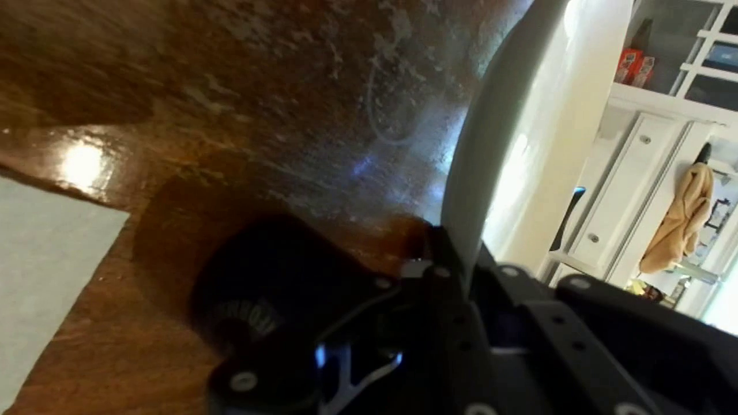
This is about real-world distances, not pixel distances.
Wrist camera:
Input: Find the distance between pixel (145, 105) and pixel (243, 159). Round it. Tell me briefly.
Output: Looks like 5 cm.
Input: Find the distance between pixel (716, 47) and pixel (438, 228). Round it. Tell me briefly.
Output: Looks like 199 cm.
Input: Find the distance between pixel (245, 135) and pixel (148, 223). Round it. Tell me briefly.
Output: Looks like 6 cm.
Input: Give me the range from the camera to pixel (716, 47). Round it. Tell me briefly.
Output: I'd say 158 cm.
Input: Camera-wise, pixel (440, 187) or pixel (243, 159), which is closer? Tell me briefly.
Output: Going with pixel (243, 159).
Input: How much distance separates the camera from pixel (245, 135)? Round it. Tell me briefly.
Output: It's 19 cm away.
Input: What's the z-distance of pixel (438, 228) from the camera? Round it. Tell me briefly.
Output: Maybe 16 cm.
Input: Determine whether pixel (145, 105) is positioned at a distance of less than 22 cm from the camera.
Output: Yes.
